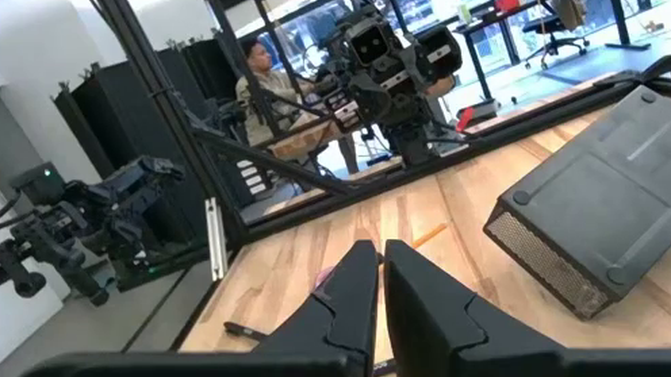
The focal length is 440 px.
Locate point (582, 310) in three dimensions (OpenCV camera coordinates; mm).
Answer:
(181, 89, 316)

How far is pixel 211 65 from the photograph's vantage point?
11.493 ft

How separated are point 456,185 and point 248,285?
1.121 feet

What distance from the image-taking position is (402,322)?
0.279 ft

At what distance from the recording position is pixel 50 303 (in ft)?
13.17

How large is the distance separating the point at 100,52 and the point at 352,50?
4.05 metres

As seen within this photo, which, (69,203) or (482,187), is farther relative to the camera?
(69,203)

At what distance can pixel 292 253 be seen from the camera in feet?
2.27

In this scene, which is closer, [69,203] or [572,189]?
[572,189]

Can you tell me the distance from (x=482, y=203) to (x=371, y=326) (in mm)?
528

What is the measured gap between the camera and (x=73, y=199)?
78.1cm

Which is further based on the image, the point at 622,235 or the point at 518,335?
the point at 622,235

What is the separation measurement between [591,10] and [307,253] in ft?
14.75

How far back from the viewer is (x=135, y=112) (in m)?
3.52

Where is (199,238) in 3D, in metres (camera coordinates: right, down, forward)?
(-0.280, 0.103, 0.916)

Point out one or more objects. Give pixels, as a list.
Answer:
- person (256, 72)

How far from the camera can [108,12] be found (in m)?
0.70

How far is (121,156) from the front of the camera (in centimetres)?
372.6
